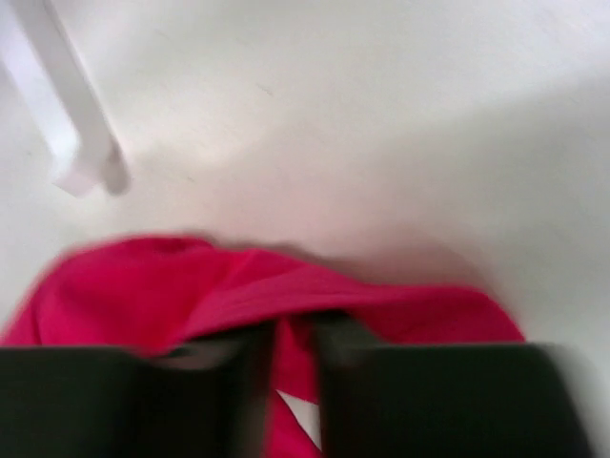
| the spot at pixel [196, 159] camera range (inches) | 6.9 |
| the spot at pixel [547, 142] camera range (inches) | 4.0 |
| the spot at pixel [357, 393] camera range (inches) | 1.3 |
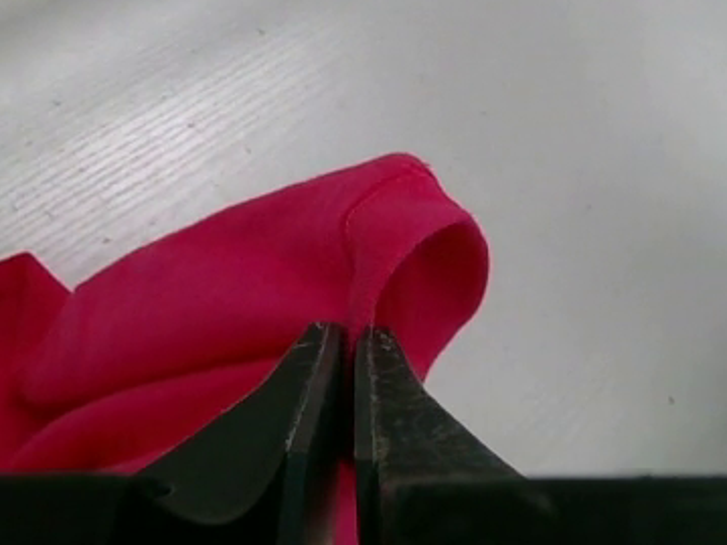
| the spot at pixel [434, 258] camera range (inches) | 6.4 |
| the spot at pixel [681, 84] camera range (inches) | 18.2 |
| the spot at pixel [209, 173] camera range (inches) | 14.0 |
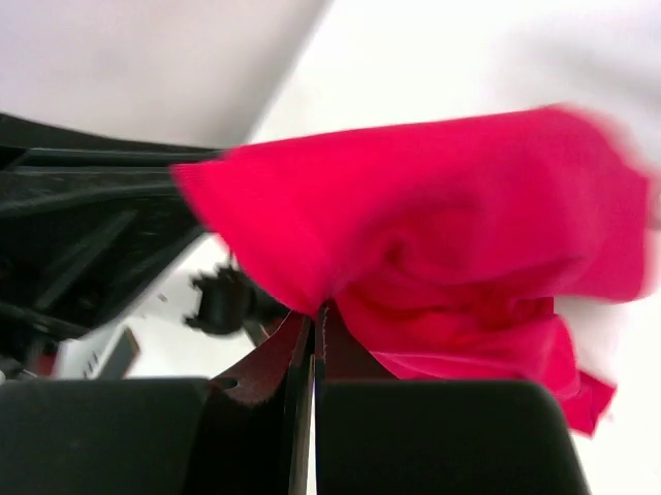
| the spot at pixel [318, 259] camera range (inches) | 5.4 |
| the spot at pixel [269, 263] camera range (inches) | 5.3 |
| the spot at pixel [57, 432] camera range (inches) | 1.2 |
